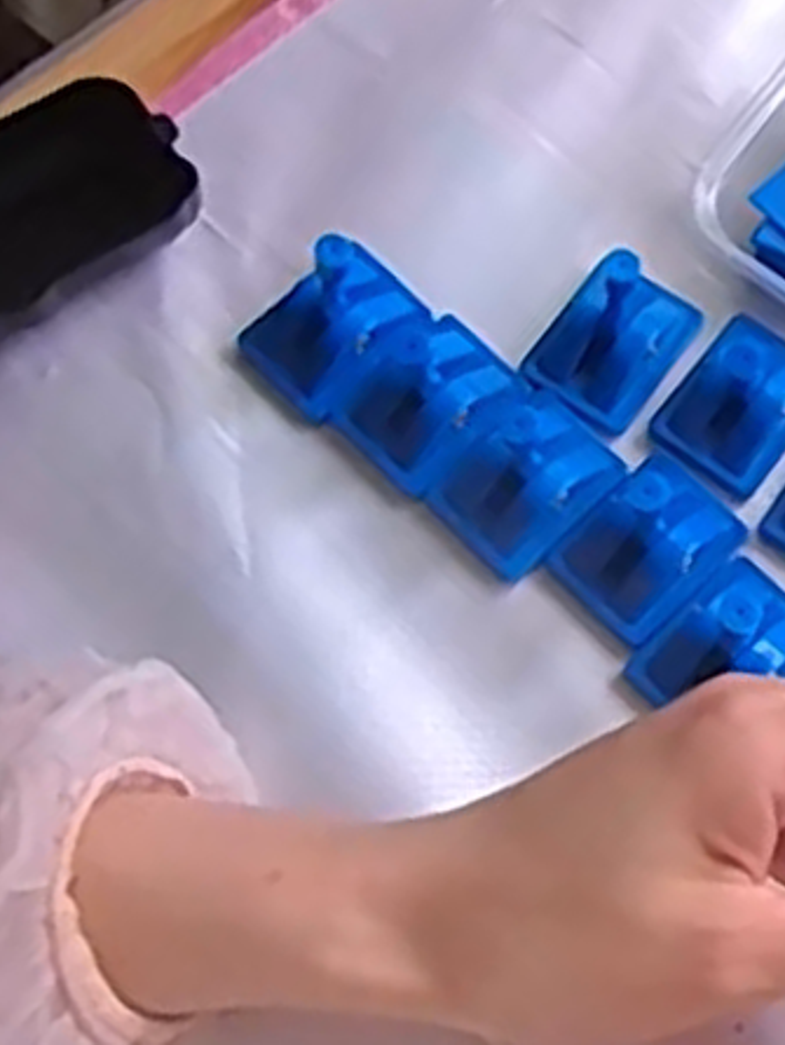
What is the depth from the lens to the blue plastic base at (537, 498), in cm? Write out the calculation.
Edges: (578, 418), (459, 540)
Actual size across the line of sight ≈ 4.4 cm
Size in pixels = sqrt((578 - 459)^2 + (540 - 418)^2) = 170 px
Focal length ≈ 1590 px
Distance = focal length * actual size / size in pixels = 1590 * 4.4 / 170 = 41.2 cm
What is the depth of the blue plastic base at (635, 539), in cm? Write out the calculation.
Edges: (585, 608), (707, 488)
Actual size across the line of sight ≈ 4.3 cm
Size in pixels = sqrt((707 - 585)^2 + (608 - 488)^2) = 171 px
Distance = focal length * actual size / size in pixels = 1590 * 4.3 / 171 = 40.0 cm
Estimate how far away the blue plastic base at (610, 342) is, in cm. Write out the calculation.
Edges: (635, 255), (538, 386)
Actual size across the line of sight ≈ 4.3 cm
Size in pixels = sqrt((635 - 538)^2 + (386 - 255)^2) = 163 px
Distance = focal length * actual size / size in pixels = 1590 * 4.3 / 163 = 41.9 cm
